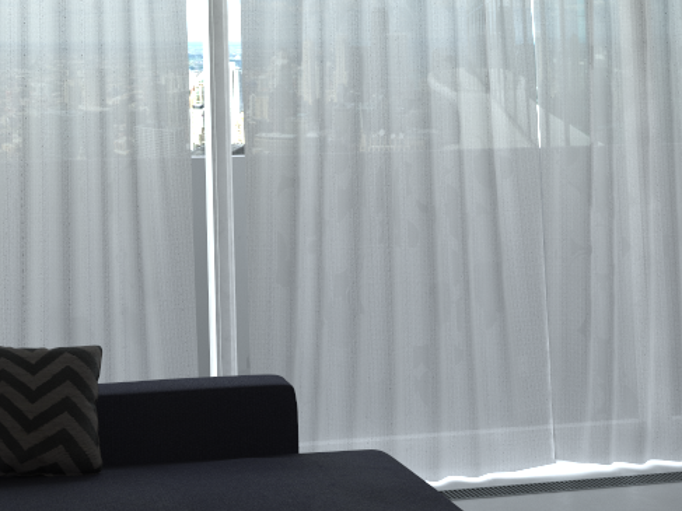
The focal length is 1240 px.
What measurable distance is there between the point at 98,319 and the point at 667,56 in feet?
7.65

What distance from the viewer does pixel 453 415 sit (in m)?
4.68

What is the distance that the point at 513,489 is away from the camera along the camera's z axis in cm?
459

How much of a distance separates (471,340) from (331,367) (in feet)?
1.69

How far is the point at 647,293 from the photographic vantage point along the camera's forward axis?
4808 millimetres

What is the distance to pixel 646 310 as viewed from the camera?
481 centimetres

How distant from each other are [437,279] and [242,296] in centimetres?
71

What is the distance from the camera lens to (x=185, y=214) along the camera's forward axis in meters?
4.36

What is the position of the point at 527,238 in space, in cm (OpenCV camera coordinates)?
(67, -7, 469)

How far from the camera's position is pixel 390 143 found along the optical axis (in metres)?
4.49

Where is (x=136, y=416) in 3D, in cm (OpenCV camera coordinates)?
(-60, 47, 371)

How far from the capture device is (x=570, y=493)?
4.54 m

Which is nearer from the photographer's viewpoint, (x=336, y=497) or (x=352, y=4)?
(x=336, y=497)

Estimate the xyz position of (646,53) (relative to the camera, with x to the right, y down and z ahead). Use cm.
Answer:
(114, -76, 472)

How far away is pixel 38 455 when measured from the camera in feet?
11.2

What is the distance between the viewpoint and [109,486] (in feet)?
11.0

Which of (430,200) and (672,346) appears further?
(672,346)

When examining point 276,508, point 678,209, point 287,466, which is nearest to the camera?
point 276,508

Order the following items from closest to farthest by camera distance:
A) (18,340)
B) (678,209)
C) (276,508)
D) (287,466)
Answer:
1. (276,508)
2. (287,466)
3. (18,340)
4. (678,209)

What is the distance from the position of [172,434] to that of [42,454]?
447 mm

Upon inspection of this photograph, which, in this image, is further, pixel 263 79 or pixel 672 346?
pixel 672 346

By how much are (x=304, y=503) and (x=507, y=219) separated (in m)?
1.74

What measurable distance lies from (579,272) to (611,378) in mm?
404
